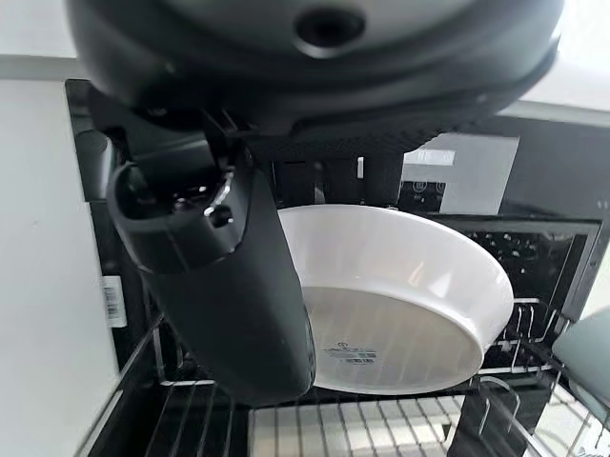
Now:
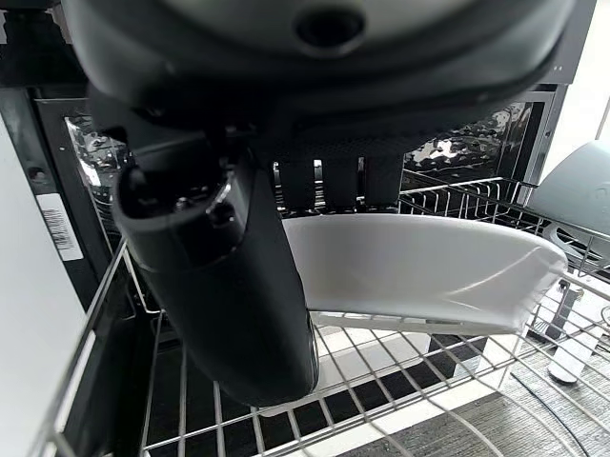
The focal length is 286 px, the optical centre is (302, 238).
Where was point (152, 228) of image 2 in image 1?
on the gripper
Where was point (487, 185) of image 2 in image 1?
[522, 306]
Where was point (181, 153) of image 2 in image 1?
on the gripper
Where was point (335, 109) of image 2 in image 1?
on the gripper
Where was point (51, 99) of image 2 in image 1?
hidden
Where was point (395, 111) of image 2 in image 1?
on the gripper
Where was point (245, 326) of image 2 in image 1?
on the gripper
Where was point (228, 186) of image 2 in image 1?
on the gripper
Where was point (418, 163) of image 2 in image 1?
hidden
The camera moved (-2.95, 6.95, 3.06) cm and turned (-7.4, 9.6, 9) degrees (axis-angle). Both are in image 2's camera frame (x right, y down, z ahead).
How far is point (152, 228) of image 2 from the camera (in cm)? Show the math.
Same point in image 1: it moves with the camera, so can't triangulate
Depth ~ 5.3 cm
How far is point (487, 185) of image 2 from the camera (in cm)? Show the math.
Same point in image 1: (522, 306)
Lens distortion: small
Without the rotation = (522, 306) rotated by (7.4, -9.6, -9) degrees = (456, 236)
Parallax in y = 236 - 185 = 51 px
Pixels from centre = 236 - 238 = -2 px
Depth = (focal length * move down - pixels from centre * move ahead) / parallax = (286 * 6.95 - (-2) * 3.06) / 51 = (1987.7 - (-6.12)) / 51 = 1993.82 / 51 = 39.1 cm
